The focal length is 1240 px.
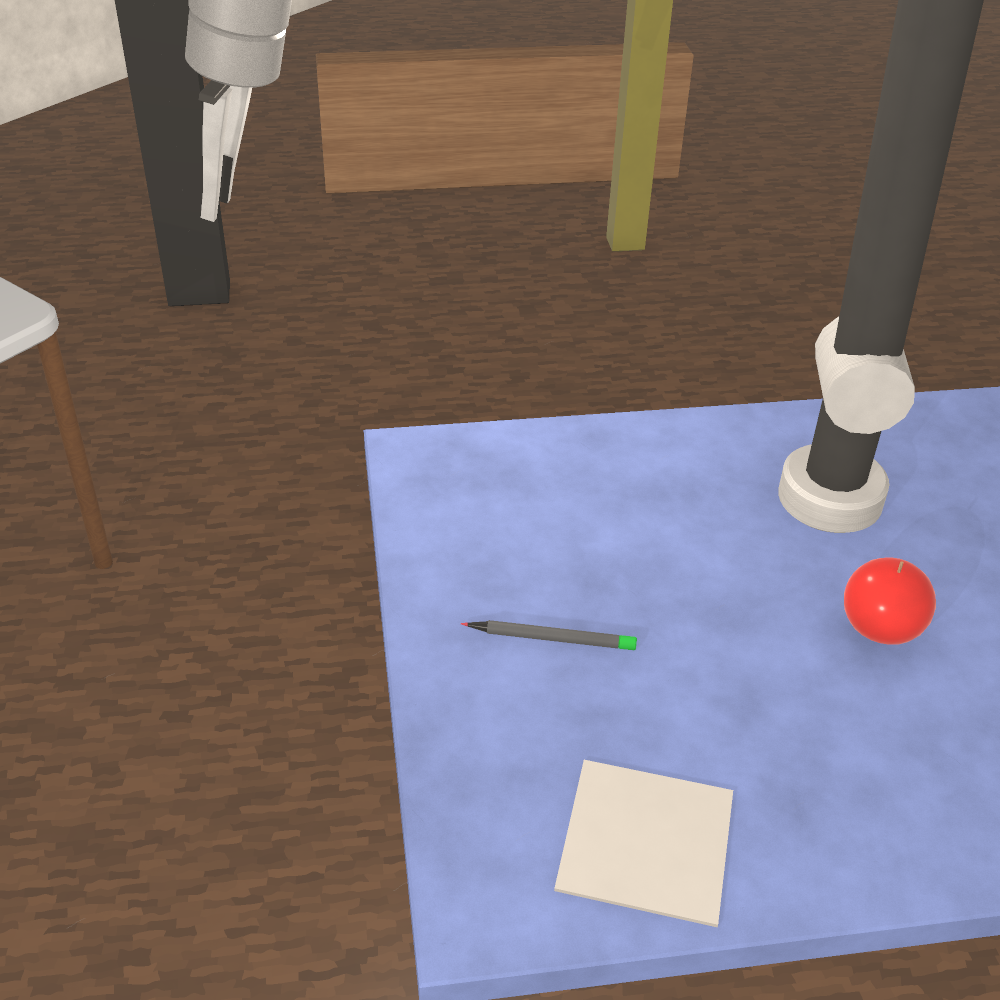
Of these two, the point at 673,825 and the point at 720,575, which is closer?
the point at 673,825

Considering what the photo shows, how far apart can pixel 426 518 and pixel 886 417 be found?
0.405 meters

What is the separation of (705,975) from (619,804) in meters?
0.692

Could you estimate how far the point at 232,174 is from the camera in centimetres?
99.4

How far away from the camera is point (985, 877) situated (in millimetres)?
845

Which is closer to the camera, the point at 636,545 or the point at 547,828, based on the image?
the point at 547,828

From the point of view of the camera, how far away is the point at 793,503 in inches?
43.72

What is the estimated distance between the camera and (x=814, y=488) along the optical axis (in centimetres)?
110.0

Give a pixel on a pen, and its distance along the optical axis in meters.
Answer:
[555,634], 0.993 meters

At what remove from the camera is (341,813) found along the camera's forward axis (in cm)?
161.5

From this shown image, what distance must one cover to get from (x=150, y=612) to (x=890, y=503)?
1.170 m

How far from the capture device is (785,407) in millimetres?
1250

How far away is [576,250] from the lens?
2.745 meters

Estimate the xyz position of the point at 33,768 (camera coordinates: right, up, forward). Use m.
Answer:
(-0.625, -0.360, 1.657)

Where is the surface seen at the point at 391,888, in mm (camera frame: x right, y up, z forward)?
(-135, -482, 1534)

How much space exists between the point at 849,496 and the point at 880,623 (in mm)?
158

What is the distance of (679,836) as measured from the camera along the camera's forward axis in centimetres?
85.9

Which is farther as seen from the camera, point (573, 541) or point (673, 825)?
point (573, 541)
